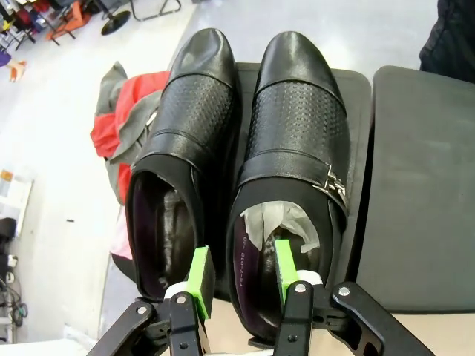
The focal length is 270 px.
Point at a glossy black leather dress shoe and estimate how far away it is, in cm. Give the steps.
Position in the image: (297, 153)
Opposite edges: (238, 178), (345, 199)
Apparent size = √((345 - 238)² + (199 - 178)²) = 109 px
Physical size ≈ 7.5 cm
Distance = focal length × physical size / apparent size = 270 × 7.5 / 109 = 18.6 cm
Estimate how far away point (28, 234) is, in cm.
165.8
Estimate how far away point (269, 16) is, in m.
1.703
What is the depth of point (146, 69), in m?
1.807
